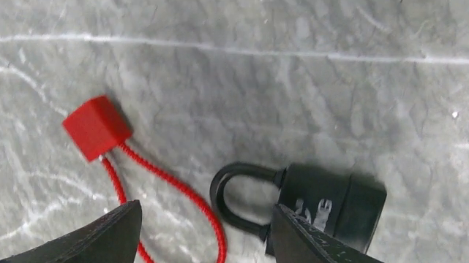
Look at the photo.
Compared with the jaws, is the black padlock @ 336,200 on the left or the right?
Right
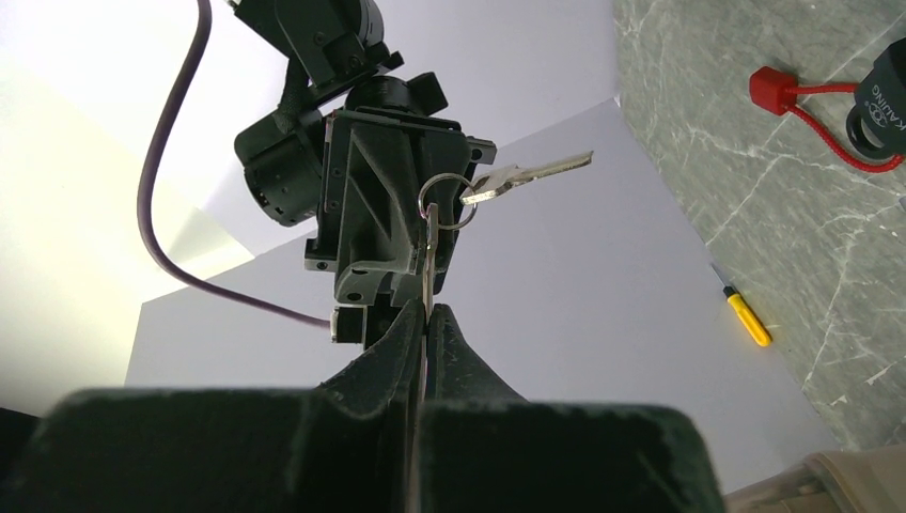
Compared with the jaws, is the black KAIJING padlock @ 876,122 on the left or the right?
Right
